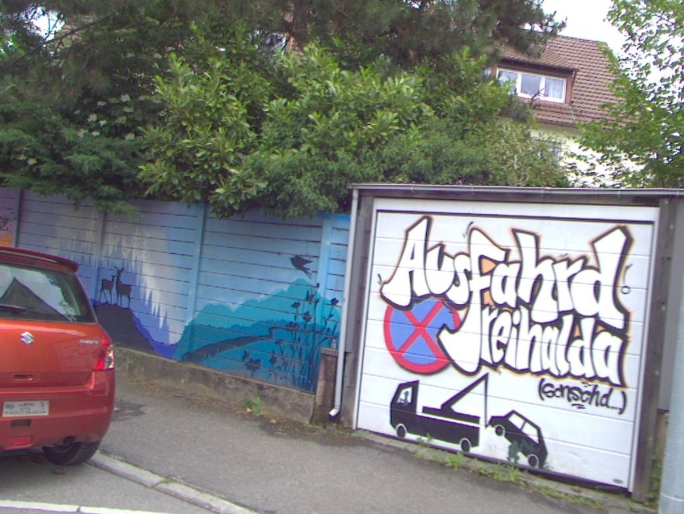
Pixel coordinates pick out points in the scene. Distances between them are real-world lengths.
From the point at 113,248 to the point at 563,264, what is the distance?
18.9 ft

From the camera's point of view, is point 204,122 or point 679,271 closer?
point 679,271

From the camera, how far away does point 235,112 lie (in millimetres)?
6648

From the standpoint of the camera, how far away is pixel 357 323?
6.41 meters

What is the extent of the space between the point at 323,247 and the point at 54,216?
4544mm

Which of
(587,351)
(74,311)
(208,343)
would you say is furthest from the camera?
(208,343)

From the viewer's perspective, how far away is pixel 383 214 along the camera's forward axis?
6.43 m

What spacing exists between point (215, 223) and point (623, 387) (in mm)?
4725

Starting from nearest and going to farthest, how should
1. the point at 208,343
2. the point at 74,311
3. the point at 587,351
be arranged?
the point at 74,311 → the point at 587,351 → the point at 208,343

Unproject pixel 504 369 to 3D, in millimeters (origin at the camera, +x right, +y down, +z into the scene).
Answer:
(1461, 963, 5634)

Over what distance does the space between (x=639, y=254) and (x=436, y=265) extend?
71.6 inches

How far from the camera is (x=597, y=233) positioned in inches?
210

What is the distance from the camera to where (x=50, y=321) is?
4299mm

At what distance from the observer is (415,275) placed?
6.10 meters

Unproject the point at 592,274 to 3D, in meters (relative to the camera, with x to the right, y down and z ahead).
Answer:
(2.14, 0.14, 5.36)

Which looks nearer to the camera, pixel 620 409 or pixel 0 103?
pixel 620 409

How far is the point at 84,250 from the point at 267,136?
3.48 m

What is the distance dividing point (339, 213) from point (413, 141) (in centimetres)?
102

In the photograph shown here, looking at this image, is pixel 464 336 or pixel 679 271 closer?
pixel 679 271

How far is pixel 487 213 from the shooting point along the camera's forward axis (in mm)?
5855

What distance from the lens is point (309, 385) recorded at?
6.61 metres

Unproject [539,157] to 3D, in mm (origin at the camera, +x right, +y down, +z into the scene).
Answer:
(2696, -1312, 8698)

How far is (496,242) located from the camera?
19.0 ft
